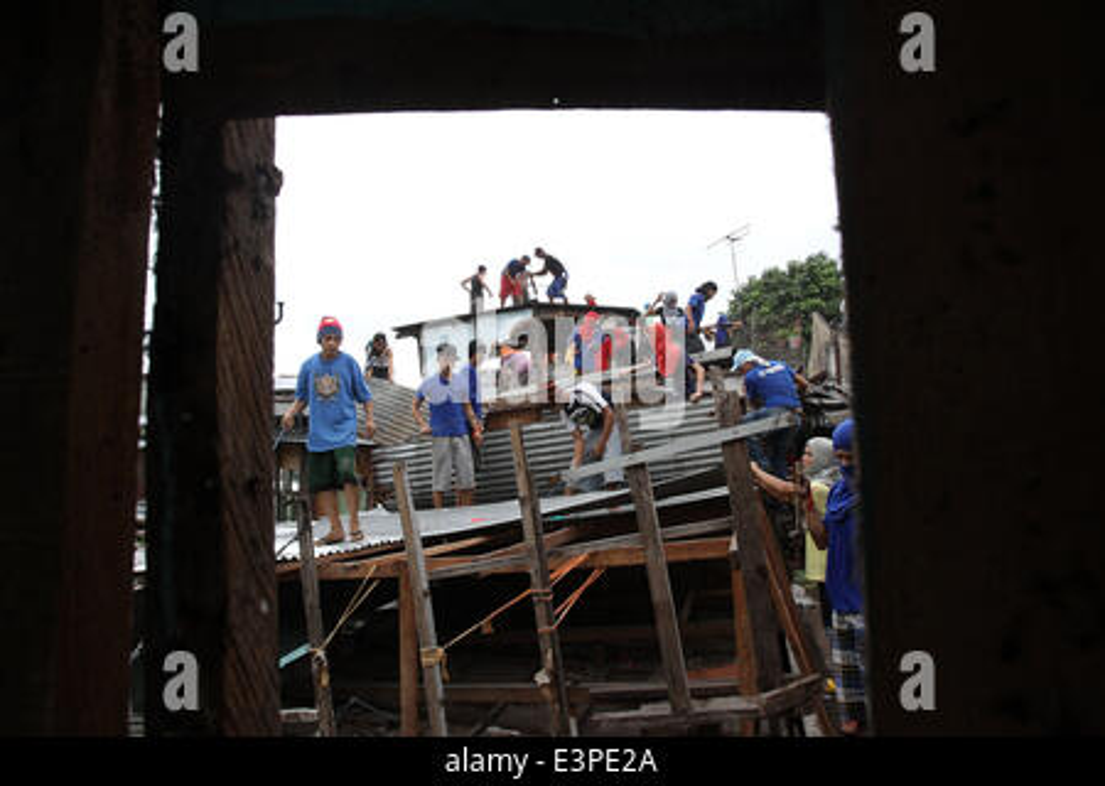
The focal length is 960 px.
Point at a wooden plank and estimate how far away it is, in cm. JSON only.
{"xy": [214, 428], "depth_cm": 230.3}
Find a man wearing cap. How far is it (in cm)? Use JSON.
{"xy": [845, 580], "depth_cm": 488.1}
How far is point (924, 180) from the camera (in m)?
2.094
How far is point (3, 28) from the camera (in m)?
2.184
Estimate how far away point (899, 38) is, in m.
2.118
